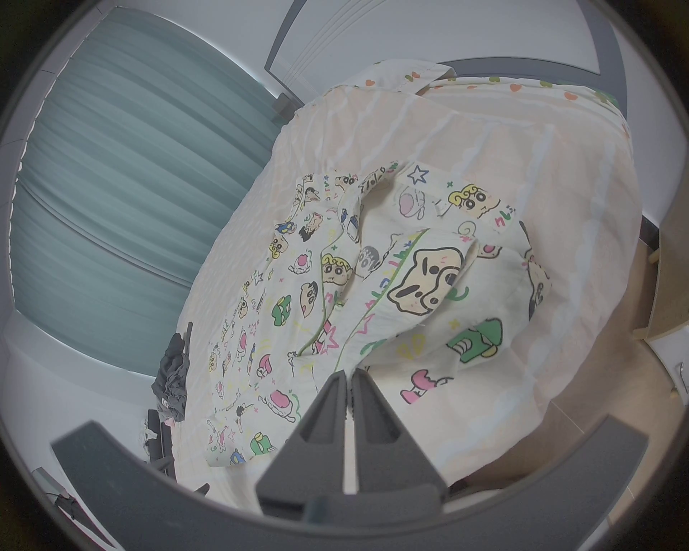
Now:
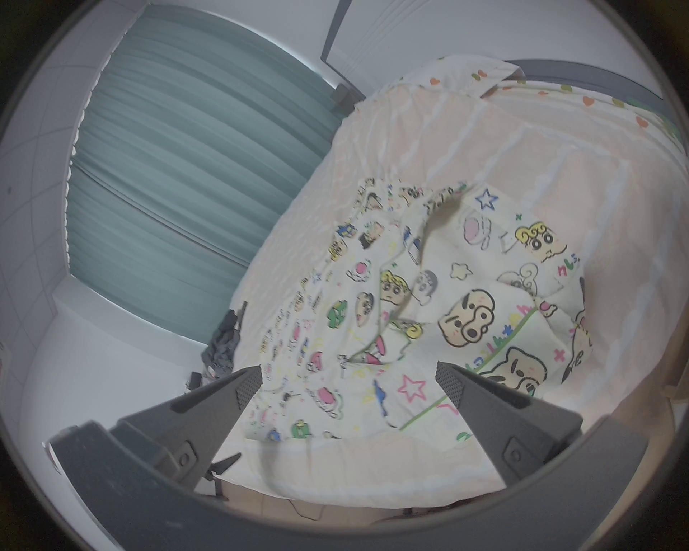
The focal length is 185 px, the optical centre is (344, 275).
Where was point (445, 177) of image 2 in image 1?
[379, 162]
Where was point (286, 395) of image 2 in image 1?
[240, 409]
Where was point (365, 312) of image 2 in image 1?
[310, 302]
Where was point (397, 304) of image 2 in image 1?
[340, 284]
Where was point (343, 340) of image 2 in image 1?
[291, 335]
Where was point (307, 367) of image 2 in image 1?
[257, 373]
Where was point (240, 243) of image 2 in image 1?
[183, 262]
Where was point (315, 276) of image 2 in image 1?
[257, 277]
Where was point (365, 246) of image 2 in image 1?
[305, 239]
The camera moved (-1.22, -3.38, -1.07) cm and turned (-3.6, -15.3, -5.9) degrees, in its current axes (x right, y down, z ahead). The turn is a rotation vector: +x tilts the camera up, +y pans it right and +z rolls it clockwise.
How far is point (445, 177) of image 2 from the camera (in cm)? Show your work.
Same point in image 1: (379, 162)
Lens distortion: too large to triangulate
Depth by eye ~ 23.4 cm
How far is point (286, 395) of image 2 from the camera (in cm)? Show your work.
Same point in image 1: (240, 409)
Lens distortion: too large to triangulate
Depth by eye ~ 27.7 cm
